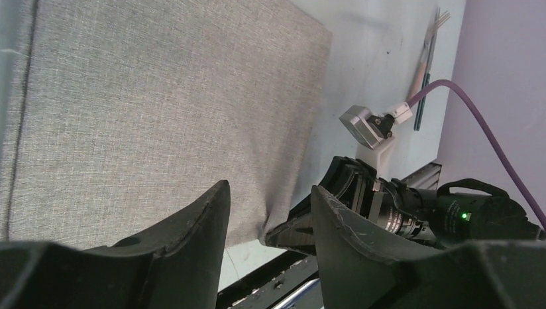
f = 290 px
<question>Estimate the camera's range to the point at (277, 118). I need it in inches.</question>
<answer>11.9 in, roughly.</answer>
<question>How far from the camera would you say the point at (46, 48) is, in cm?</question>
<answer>The camera is 15.9 cm from the point at (46, 48).</answer>
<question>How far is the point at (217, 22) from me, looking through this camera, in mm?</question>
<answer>229 mm, roughly.</answer>
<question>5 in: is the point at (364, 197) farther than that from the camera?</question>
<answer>yes</answer>
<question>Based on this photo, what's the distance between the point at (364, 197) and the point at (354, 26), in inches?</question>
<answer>Straight line: 8.8 in.</answer>
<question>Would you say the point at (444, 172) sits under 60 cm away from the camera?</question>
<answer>no</answer>
